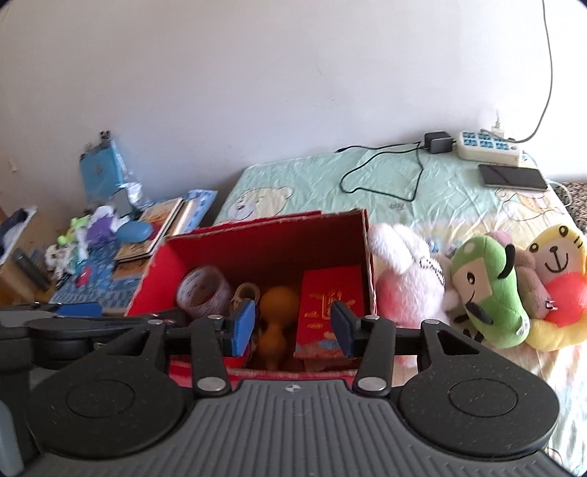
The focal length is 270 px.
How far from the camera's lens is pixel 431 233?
41.8 centimetres

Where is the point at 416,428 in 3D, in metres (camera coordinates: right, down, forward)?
(0.024, 0.038, 0.041)

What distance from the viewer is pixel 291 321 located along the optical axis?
1.117ft

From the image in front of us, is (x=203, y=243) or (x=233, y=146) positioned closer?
(x=203, y=243)

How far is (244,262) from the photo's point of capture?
398 millimetres

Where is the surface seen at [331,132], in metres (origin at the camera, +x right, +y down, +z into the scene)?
(0.094, -0.269, 0.663)

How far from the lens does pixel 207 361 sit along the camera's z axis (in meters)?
0.07

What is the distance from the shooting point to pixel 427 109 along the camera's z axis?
1.851 feet

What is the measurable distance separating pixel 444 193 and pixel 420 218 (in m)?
0.10

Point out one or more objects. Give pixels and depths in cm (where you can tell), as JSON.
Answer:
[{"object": "green plush toy", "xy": [484, 293], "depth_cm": 22.9}, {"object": "white power strip", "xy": [487, 145], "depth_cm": 49.2}, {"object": "red ball", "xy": [557, 282]}, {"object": "dark phone", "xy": [513, 178], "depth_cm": 43.4}]

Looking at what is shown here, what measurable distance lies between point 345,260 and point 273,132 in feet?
1.53

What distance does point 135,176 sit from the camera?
2.801 ft

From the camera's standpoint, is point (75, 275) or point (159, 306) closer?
point (159, 306)

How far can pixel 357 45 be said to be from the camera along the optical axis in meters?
0.49

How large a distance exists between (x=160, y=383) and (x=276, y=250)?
1.048 ft

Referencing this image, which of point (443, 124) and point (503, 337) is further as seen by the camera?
point (443, 124)

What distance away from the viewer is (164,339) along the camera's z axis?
3.11 inches

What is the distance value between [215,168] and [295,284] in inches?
21.05
